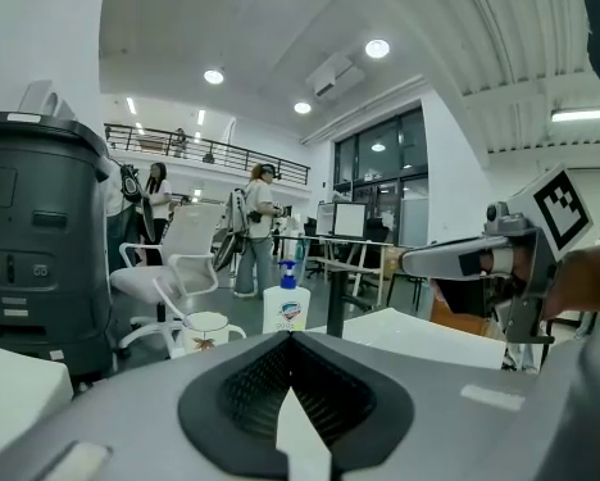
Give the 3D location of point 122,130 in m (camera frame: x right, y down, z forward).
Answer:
(-5.051, -3.228, 3.867)

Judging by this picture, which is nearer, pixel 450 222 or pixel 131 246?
pixel 131 246

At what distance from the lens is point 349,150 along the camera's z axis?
20.078ft

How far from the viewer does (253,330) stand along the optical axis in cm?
148.7

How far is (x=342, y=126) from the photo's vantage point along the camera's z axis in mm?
5665

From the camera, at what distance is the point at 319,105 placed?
18.202 ft

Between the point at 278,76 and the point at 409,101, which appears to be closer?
the point at 409,101

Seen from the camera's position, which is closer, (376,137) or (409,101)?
(409,101)

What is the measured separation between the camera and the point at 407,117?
4452mm

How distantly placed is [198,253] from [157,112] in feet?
20.59

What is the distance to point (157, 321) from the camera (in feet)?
3.09

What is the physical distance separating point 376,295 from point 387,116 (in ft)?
15.91

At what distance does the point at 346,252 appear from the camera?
2.64 metres

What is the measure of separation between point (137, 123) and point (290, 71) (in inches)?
183.90

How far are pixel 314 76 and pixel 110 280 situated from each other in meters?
5.93

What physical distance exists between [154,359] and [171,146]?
6085 mm

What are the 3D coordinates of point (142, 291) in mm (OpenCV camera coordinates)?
(-686, 226, 686)

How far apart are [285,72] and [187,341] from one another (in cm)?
626.5

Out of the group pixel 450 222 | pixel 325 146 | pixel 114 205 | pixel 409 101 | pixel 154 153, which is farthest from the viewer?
pixel 325 146

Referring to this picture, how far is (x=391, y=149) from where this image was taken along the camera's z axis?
491.1 centimetres

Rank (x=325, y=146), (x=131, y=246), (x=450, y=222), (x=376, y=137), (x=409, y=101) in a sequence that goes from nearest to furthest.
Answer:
(x=131, y=246) < (x=450, y=222) < (x=409, y=101) < (x=376, y=137) < (x=325, y=146)

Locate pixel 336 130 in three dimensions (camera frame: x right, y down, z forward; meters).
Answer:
(1.236, -3.643, 5.896)

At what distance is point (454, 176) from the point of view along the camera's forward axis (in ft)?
10.94
